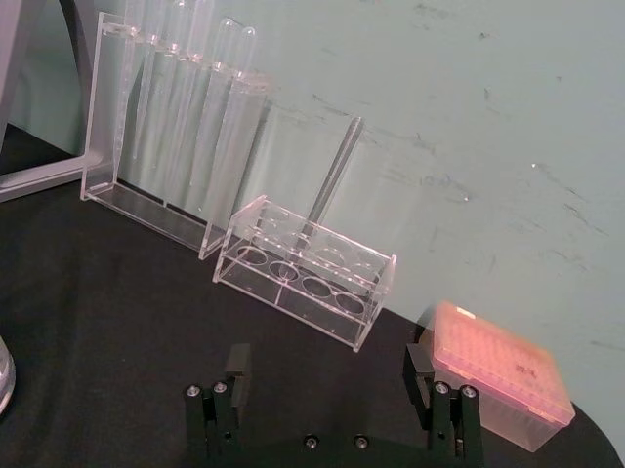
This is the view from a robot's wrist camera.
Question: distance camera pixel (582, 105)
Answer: I'd say 31.6 centimetres.

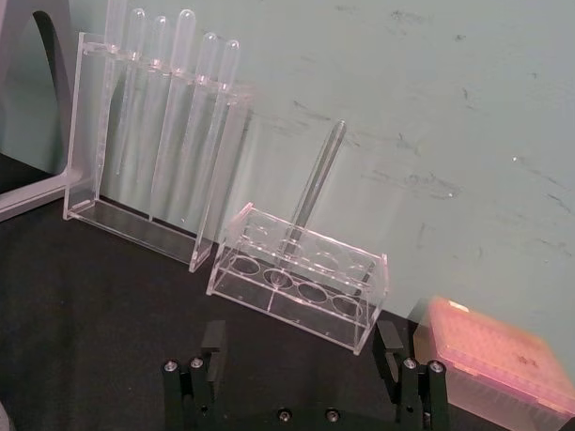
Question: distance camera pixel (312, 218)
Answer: I'd say 40.9 centimetres.

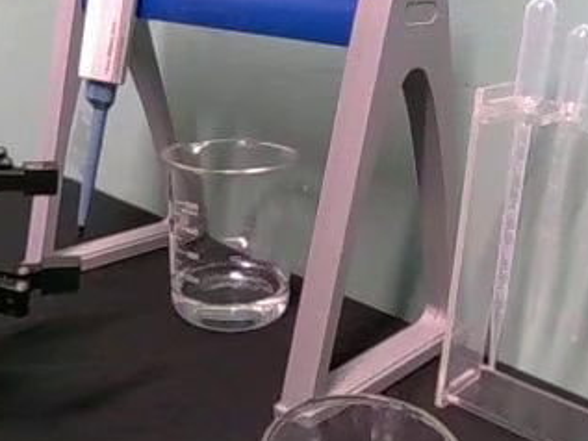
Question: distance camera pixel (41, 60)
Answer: I'd say 83.4 centimetres.

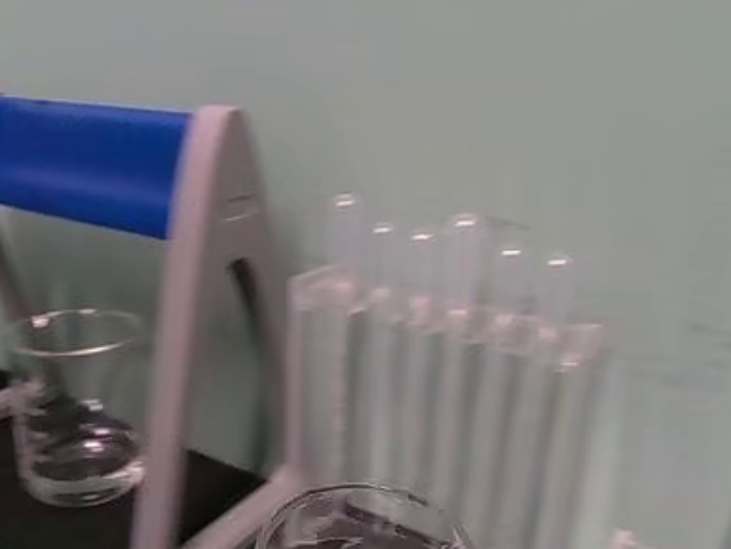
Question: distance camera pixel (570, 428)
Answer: I'd say 41.1 centimetres.

